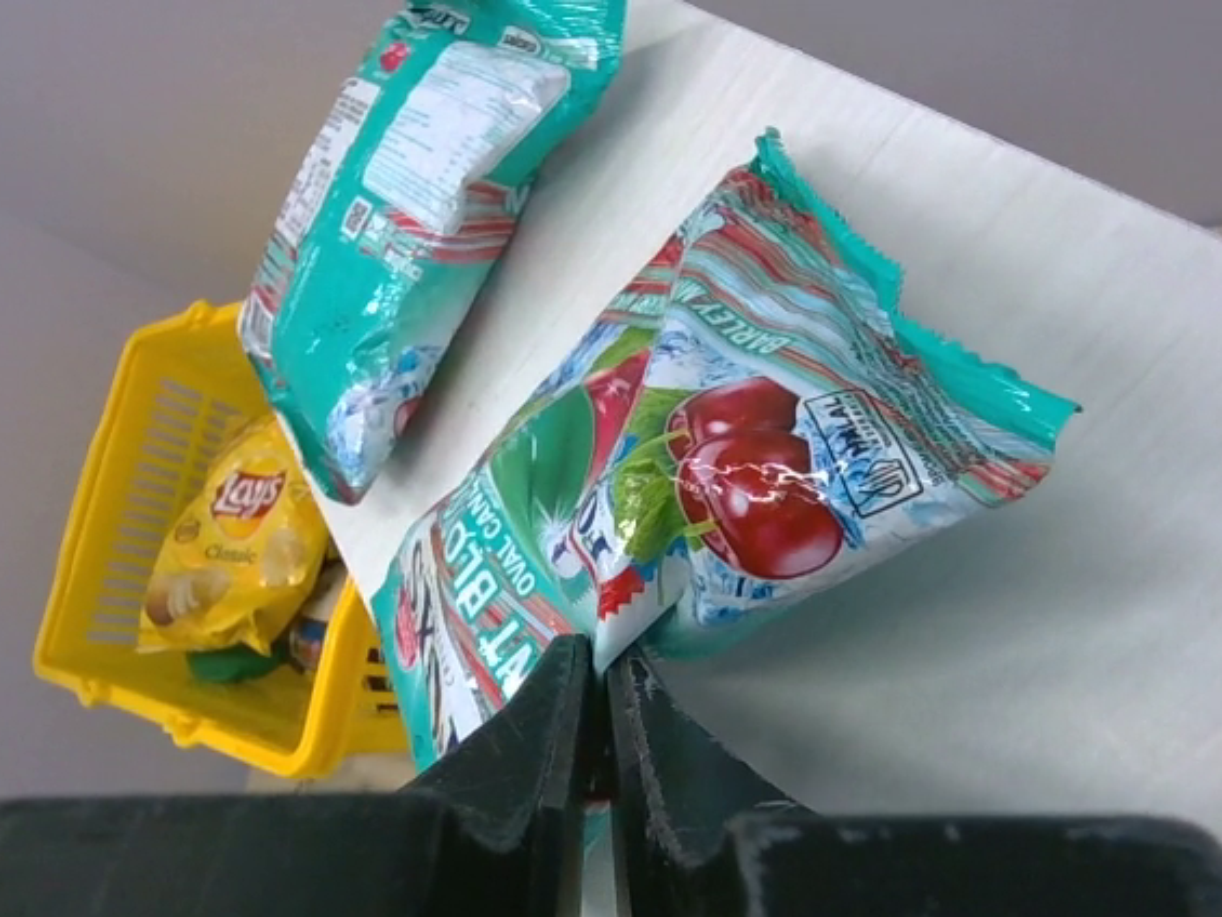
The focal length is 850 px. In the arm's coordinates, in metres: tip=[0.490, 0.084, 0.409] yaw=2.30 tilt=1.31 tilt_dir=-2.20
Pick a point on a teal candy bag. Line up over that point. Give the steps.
Teal candy bag: pixel (431, 145)
Where the gripper would land: (597, 634)
Gap right in the image ≈ -0.065 m
Gap up in the image ≈ 0.154 m
Image right, in the arm's axes = (cos(yaw), sin(yaw)) = (cos(2.30), sin(2.30)) = (-0.666, 0.746)
Image up, in the arm's axes = (-sin(yaw), cos(yaw)) = (-0.746, -0.666)
Move = gap right · image right + gap up · image up = -0.065 · (-0.666, 0.746) + 0.154 · (-0.746, -0.666) = (-0.072, -0.151) m
New position = tip + move = (0.490, 0.084) + (-0.072, -0.151) = (0.418, -0.067) m
Length of the move = √((-0.072)² + (-0.151)²) = 0.167 m
Already lined up (within 0.02 m)? 0.167 ≥ 0.02, so no
